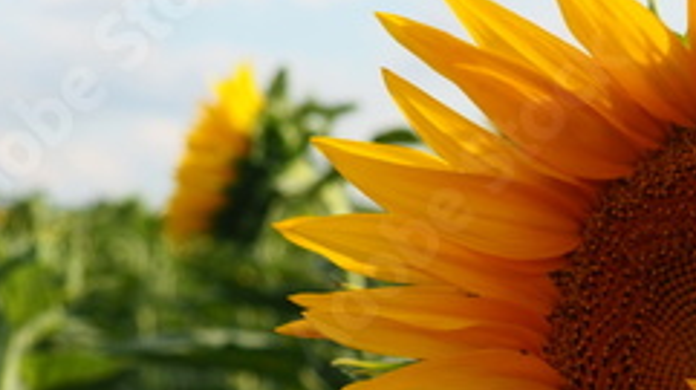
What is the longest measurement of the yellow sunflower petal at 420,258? 7.8 centimeters.
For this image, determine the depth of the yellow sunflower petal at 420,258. 57.5 centimeters.
